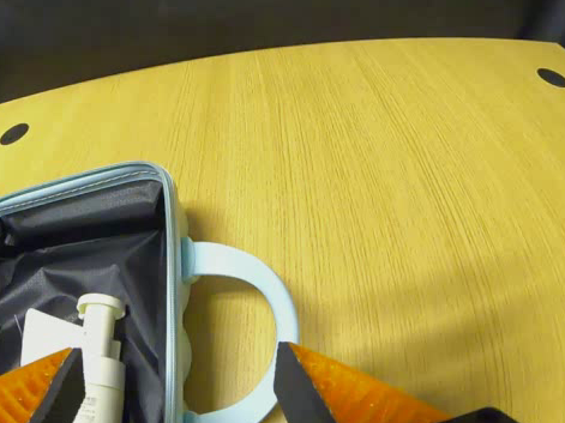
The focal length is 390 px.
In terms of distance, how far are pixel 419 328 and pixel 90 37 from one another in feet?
2.08

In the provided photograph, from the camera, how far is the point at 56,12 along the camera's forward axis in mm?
463

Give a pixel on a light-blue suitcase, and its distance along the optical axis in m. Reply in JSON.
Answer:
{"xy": [168, 260], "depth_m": 0.232}

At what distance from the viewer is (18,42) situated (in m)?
0.49

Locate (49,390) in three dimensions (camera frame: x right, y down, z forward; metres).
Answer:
(-0.070, 0.068, 0.096)

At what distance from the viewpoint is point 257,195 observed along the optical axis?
36.3cm

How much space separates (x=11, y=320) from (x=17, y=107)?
0.53 m

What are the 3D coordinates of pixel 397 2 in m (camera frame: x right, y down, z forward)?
(0.213, -0.369, 0.526)

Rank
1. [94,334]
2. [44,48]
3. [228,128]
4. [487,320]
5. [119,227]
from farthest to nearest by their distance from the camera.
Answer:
[44,48] > [228,128] > [119,227] > [487,320] > [94,334]

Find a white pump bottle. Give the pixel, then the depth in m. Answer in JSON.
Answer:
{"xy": [94, 411], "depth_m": 0.184}

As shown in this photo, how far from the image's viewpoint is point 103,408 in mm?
189

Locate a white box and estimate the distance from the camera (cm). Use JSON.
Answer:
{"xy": [43, 336], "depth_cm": 24.8}

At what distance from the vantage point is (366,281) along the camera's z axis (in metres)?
0.29

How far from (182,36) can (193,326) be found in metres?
0.50

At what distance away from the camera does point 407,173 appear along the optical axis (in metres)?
0.37

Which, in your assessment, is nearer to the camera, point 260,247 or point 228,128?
point 260,247

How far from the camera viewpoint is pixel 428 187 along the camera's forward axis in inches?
13.87

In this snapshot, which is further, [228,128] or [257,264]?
[228,128]

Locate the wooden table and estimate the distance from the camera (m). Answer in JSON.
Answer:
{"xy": [430, 213], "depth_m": 0.332}

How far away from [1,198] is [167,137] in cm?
21.8

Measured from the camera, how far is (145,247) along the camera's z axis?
0.31 meters
